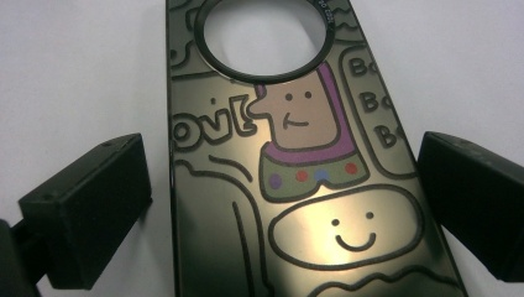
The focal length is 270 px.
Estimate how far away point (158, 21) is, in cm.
12.4
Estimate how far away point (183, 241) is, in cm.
7.7
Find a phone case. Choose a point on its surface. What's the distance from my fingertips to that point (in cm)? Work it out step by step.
Where the fingertips would meet: at (282, 164), depth ≈ 11.2 cm
Phone case: at (303, 219), depth ≈ 8.0 cm
Forward = object depth - fingertip depth = 8.0 - 11.2 = -3.2 cm
Right of the fingertips ≈ 0.4 cm
Down from the fingertips ≈ 1.5 cm
Total distance = √(forward² + right² + down²) = √((-3.2)² + 0.4² + 1.5²) = 3.6 cm
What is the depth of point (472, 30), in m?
0.126
